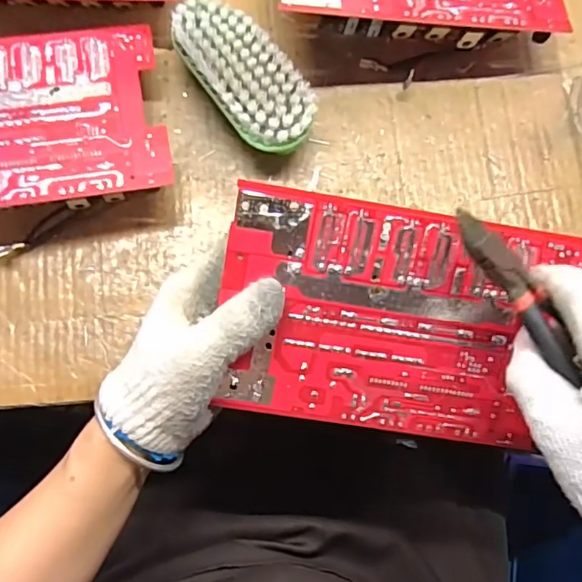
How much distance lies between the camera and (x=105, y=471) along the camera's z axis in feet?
0.965

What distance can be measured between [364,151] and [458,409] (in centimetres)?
19.0

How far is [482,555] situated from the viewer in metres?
0.512

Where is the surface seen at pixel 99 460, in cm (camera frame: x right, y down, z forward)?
(-10.7, 9.5, 29.3)

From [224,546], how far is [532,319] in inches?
12.29

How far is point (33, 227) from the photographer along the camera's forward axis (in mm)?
363

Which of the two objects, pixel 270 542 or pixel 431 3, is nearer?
pixel 431 3

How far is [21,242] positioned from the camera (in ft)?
1.178

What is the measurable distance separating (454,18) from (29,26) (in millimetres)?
300

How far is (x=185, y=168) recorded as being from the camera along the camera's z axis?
15.36 inches

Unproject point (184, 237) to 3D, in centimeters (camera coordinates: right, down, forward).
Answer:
(-7.5, -3.7, 38.0)

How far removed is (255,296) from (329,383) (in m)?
0.073

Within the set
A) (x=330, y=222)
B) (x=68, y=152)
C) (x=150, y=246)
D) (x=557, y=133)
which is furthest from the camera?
(x=557, y=133)

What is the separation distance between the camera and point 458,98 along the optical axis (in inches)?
16.43

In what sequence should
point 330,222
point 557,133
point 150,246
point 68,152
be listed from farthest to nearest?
point 557,133
point 150,246
point 68,152
point 330,222

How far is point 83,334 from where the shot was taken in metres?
0.356

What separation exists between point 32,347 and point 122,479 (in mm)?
113

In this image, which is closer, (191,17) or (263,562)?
(191,17)

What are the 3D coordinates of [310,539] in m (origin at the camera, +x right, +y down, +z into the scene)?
(0.016, 0.212, 0.454)

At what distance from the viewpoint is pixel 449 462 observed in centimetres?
52.9

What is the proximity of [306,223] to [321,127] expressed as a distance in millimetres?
133

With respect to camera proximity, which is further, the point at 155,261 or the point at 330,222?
the point at 155,261

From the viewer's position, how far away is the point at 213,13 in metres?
0.378
